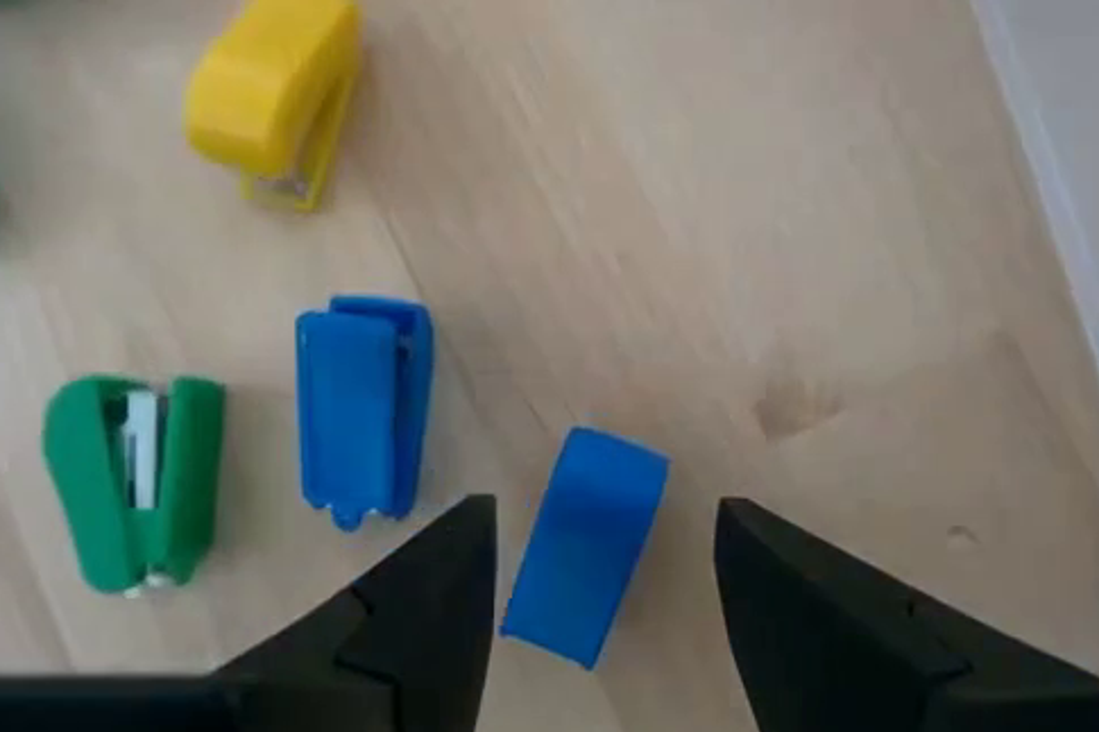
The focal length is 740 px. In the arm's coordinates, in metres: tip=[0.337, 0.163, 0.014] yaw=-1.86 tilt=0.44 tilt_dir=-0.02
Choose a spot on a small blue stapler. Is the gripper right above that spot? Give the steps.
Small blue stapler: at (585, 542)
Going straight down, the gripper lands at: (620, 529)
Error right in the picture ≈ -0.005 m
Error up in the picture ≈ -0.003 m
Picture right, in the arm's axes = (cos(yaw), sin(yaw)) = (cos(-1.86), sin(-1.86)) = (-0.285, -0.958)
Picture up, in the arm's axes = (-sin(yaw), cos(yaw)) = (0.958, -0.285)
Move = error right × picture right + error up × picture up = -0.005 × (-0.285, -0.958) + (-0.003) × (0.958, -0.285) = (-0.001, 0.006) m
New position = tip + move = (0.337, 0.163) + (-0.001, 0.006) = (0.336, 0.169) m
Length of the move = √((-0.001)² + 0.006²) = 0.006 m
Lined up (within 0.02 m)? 0.006 < 0.02, so yes
